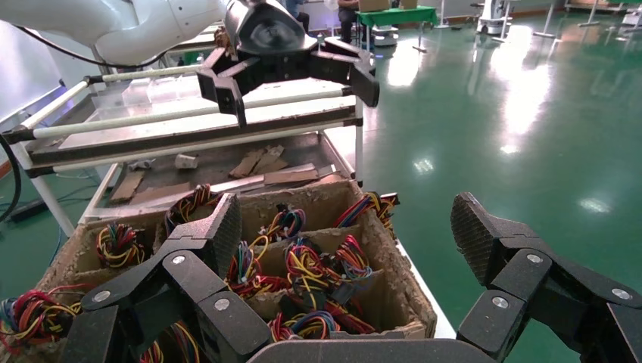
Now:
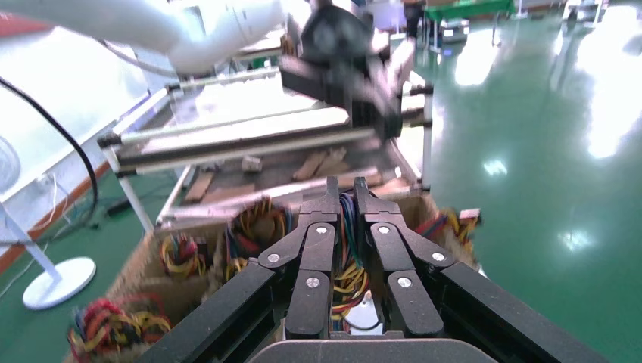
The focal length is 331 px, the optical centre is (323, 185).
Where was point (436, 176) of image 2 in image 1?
[370, 172]
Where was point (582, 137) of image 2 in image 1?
[492, 136]
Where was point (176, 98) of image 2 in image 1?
[99, 92]
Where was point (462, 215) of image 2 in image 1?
[382, 196]
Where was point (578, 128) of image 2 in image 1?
[489, 129]
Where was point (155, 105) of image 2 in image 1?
[72, 98]
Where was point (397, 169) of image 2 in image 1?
[333, 165]
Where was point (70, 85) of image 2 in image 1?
out of view
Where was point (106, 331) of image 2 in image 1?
[39, 320]
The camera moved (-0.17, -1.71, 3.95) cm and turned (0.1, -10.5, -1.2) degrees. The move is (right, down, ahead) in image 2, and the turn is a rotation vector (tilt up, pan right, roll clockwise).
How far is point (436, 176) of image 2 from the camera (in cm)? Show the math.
Match in image 1: (370, 172)
Lens distortion: small
Without the rotation = (370, 172) rotated by (-0.1, 10.5, 1.2) degrees = (435, 174)
Disparity in y = 174 - 176 = -2 px, too small to triangulate
Estimated depth ≈ 224.9 cm
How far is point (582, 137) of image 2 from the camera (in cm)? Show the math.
Match in image 1: (492, 136)
Lens distortion: small
Without the rotation = (492, 136) rotated by (-0.1, 10.5, 1.2) degrees = (579, 135)
Disparity in x = 579 - 582 = -3 px, too small to triangulate
Estimated depth ≈ 236.6 cm
